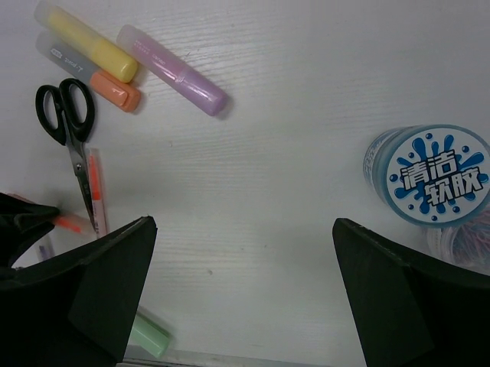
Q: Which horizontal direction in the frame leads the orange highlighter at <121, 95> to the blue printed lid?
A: right
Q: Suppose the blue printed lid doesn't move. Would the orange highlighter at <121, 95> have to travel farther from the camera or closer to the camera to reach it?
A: closer
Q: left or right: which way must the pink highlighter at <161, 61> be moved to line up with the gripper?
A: right
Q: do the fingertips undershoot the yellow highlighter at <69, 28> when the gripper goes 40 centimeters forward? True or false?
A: False.
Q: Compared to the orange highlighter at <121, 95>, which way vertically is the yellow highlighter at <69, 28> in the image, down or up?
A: up
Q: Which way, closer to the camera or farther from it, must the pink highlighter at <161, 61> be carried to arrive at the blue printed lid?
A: closer
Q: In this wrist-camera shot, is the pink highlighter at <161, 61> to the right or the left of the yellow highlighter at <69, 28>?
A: right
